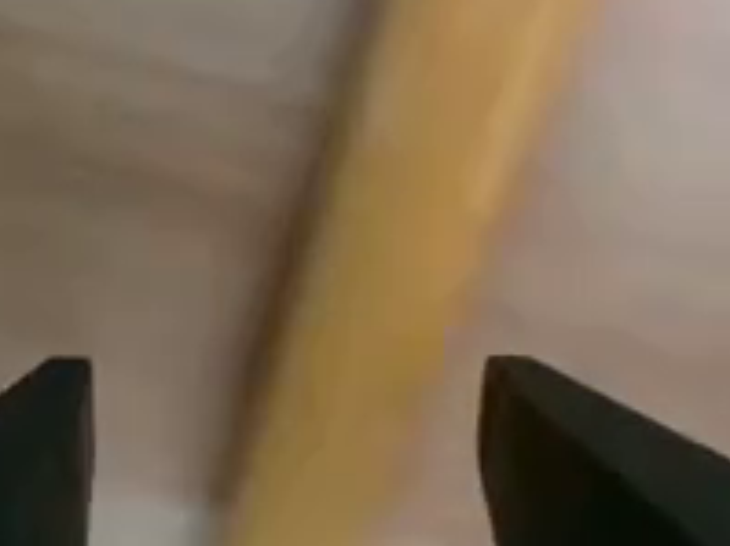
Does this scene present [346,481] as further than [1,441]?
Yes

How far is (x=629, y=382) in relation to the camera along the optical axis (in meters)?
0.133

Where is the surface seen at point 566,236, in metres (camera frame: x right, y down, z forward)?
(0.020, -0.004, 0.124)

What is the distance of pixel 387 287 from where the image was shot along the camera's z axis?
11.5 cm

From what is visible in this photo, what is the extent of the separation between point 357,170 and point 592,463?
0.036 meters

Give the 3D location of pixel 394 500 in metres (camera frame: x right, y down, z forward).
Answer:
(0.003, 0.024, 0.131)

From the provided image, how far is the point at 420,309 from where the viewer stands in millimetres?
117

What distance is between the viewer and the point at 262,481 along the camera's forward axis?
4.84 inches

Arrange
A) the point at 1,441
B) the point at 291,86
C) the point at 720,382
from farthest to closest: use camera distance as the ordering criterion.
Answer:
the point at 720,382
the point at 291,86
the point at 1,441

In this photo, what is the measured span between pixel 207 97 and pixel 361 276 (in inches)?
0.89

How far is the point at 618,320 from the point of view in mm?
130

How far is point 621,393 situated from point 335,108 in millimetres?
46

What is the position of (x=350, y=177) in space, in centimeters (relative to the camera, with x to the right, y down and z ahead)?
(-0.2, -0.9, 11.4)

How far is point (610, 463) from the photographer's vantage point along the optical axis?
90 mm

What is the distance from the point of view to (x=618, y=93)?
0.119m

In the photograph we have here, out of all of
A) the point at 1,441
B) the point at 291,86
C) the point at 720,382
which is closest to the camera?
the point at 1,441

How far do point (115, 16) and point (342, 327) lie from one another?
3.7cm

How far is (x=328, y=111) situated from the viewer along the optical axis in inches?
4.45

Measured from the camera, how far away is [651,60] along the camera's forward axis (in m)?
0.119

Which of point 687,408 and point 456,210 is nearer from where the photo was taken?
point 456,210

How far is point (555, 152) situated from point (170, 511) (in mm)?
54

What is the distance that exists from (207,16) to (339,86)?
1.4cm

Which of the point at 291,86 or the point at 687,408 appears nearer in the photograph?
the point at 291,86
